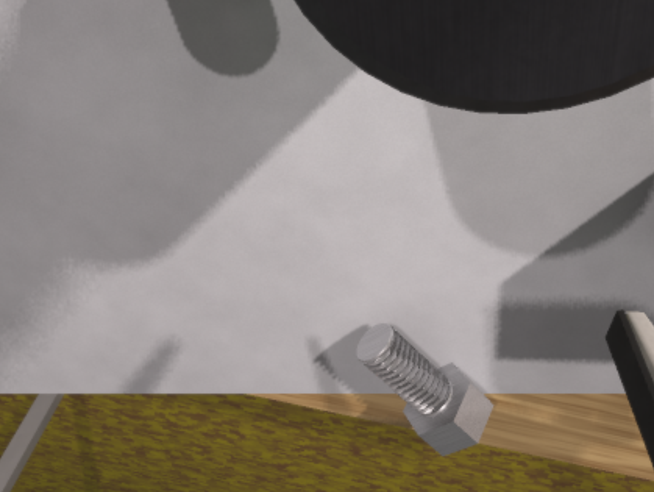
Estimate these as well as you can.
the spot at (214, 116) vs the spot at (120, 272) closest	the spot at (214, 116)
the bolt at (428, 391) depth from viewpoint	28 centimeters
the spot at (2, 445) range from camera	188 centimeters
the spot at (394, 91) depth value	22 centimeters
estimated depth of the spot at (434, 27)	8 centimeters
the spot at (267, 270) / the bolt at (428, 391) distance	8 centimeters
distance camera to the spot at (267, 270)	28 centimeters
